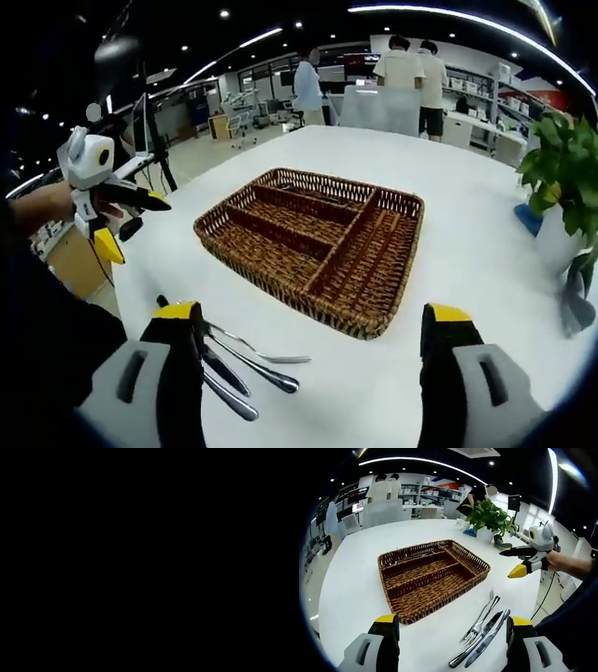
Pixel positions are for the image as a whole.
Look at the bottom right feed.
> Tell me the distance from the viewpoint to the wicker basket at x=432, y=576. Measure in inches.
Roughly 11.2 inches.
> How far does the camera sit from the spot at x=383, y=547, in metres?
Roughly 0.402 metres.
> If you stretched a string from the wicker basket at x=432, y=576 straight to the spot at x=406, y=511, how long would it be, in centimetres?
Roughly 256.3 centimetres.
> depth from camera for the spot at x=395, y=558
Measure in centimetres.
Roughly 33.1 centimetres.
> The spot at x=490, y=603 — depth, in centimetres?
Roughly 28.9 centimetres.
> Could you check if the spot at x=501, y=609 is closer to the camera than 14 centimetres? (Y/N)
N.
